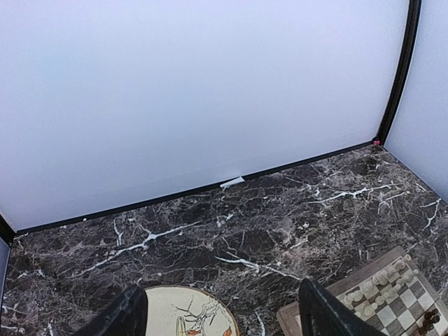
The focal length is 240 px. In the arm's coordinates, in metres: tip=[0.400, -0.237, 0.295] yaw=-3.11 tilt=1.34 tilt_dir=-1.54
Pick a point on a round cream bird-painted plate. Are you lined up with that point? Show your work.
Round cream bird-painted plate: at (180, 311)
Spot straight below the gripper: below the picture
Error right in the picture ~ -0.060 m
Error up in the picture ~ 0.084 m
Picture right, in the arm's axes = (cos(yaw), sin(yaw)) = (cos(-3.11), sin(-3.11)) = (-1.000, -0.032)
Picture up, in the arm's axes = (-sin(yaw), cos(yaw)) = (0.032, -1.000)
Move = error right * picture right + error up * picture up = -0.060 * (-1.000, -0.032) + 0.084 * (0.032, -1.000) = (0.063, -0.082) m
Target = tip + move = (0.400, -0.237) + (0.063, -0.082) = (0.463, -0.319) m
Length of the move = sqrt(0.063**2 + (-0.082)**2) = 0.103 m
Lined up (within 0.02 m)? 0.103 >= 0.02, so no
